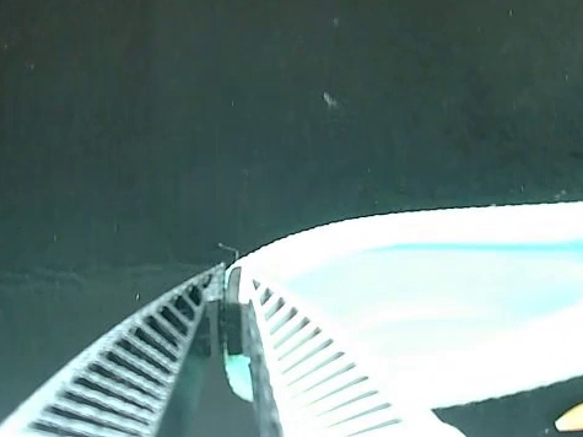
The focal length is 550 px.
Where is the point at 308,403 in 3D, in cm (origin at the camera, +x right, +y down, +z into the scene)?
(0.3, 3.0, 9.2)

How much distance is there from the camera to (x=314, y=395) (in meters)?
0.093

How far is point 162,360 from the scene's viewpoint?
102mm

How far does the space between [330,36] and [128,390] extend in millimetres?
222

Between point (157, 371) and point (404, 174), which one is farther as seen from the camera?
point (404, 174)

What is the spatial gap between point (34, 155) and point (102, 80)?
0.176ft

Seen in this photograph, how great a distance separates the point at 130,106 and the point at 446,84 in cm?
15.9

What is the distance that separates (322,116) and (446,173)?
0.221 ft

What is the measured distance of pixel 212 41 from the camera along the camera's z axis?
0.913 ft

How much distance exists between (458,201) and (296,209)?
8.0 centimetres

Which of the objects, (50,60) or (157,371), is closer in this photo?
(157,371)

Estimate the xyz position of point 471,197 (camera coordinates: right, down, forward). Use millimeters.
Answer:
(88, -11, 273)

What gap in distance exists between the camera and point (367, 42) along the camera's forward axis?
273 millimetres

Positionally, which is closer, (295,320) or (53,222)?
(295,320)

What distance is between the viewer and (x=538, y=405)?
0.265 meters

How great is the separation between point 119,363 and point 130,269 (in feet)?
0.635

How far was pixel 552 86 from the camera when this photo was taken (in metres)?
0.268

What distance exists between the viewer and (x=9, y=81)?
289 mm

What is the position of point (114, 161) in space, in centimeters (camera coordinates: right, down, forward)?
(-9.2, -3.0, 28.5)

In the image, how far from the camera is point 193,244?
0.285 meters

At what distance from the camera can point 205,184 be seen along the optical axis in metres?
0.283
